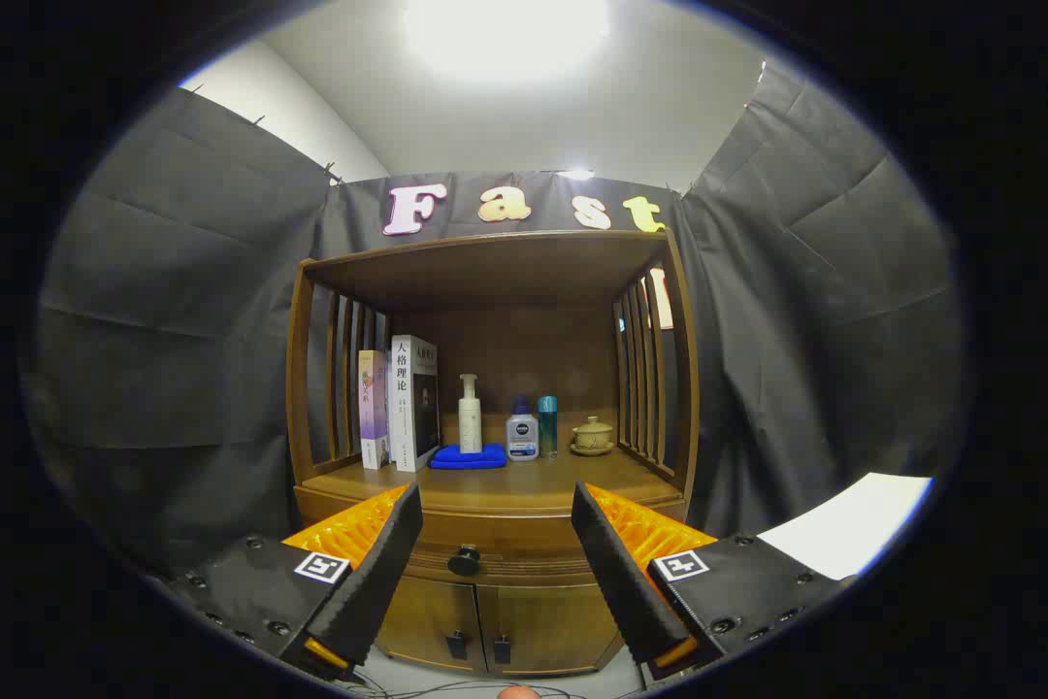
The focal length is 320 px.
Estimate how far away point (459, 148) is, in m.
2.385
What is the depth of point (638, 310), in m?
0.512
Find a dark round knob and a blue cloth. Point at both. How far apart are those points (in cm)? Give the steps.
Dark round knob: pixel (462, 564), depth ≈ 31.1 cm
Blue cloth: pixel (449, 459), depth ≈ 52.7 cm
Offset in the image plane ≈ 9.8 cm
Depth offset = 52.7 - 31.1 = 21.6 cm
Distance = sqrt(offset in the image plane^2 + depth offset^2) = sqrt(9.8^2 + 21.6^2) = 23.7 cm
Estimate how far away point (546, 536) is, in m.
0.326
